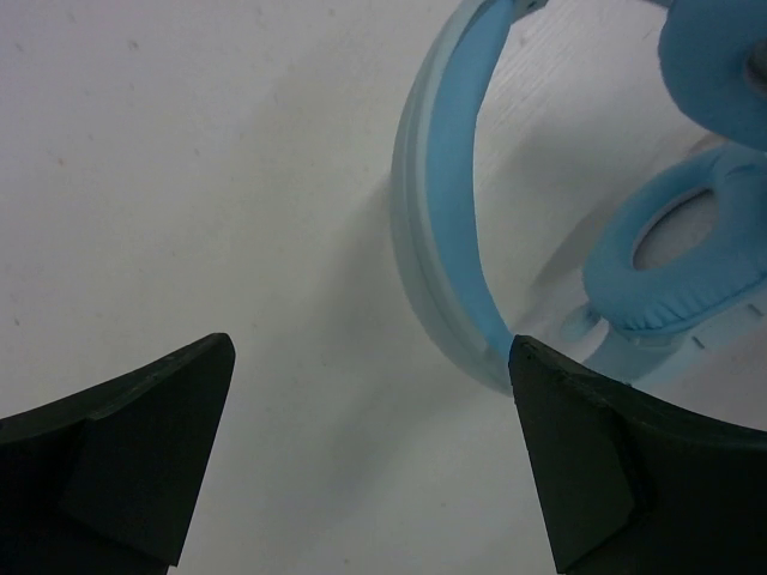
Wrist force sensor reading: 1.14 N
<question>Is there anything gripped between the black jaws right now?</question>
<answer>No, the jaws are open and nothing is gripped between them.</answer>
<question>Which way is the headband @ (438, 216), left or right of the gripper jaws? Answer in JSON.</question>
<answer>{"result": "right"}</answer>
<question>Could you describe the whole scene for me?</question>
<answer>A light blue pair of what look like over-ear headphones lies on a pale, plain surface, partly cut off at the top and right of the view. Two dark gripper fingers reach in from the lower left and lower right. The surface has a few small specks and soft shadows on it.</answer>
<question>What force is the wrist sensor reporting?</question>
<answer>1.14 N</answer>
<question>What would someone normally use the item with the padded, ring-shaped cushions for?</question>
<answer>It looks like a pair of headphones, normally worn over the ears to listen to music or other audio.</answer>
